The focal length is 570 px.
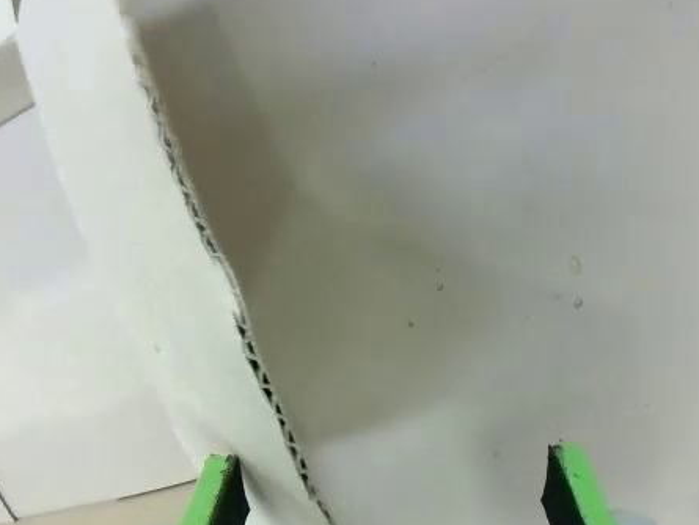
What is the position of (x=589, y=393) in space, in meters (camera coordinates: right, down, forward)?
(0.144, 0.077, 0.314)

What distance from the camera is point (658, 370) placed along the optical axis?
0.310m

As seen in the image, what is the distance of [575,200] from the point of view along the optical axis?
290mm

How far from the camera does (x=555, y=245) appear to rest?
0.296m

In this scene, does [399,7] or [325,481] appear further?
[325,481]

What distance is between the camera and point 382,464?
32.7 centimetres

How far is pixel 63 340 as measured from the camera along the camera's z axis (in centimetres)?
31.3

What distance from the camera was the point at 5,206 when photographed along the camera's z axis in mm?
296

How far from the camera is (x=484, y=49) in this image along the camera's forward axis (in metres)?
0.275

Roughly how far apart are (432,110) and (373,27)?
0.053 m

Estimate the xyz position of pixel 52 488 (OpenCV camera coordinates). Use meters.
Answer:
(-0.209, 0.152, 0.337)

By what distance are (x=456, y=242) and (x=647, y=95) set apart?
0.454ft

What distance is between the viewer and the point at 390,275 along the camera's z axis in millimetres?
302

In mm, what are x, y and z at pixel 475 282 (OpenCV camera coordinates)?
(68, 10, 301)

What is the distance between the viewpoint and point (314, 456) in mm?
327

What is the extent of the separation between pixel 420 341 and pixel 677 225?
6.52 inches

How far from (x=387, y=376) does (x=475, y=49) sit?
0.184 metres

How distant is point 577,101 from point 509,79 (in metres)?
0.039

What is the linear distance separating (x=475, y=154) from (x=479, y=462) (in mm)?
183
